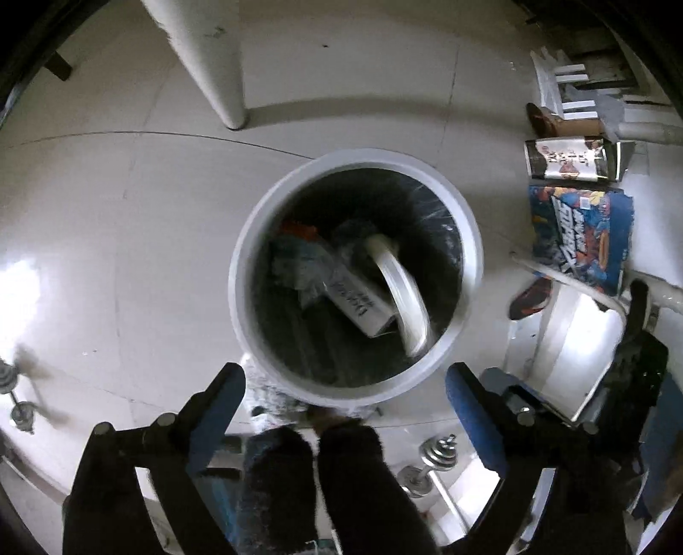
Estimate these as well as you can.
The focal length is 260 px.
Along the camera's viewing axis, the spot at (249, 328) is 21.2 centimeters out.
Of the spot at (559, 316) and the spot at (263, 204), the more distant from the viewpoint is the spot at (559, 316).
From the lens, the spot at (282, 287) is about 34.9 centimeters away.
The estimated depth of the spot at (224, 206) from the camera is 40.9 centimeters.
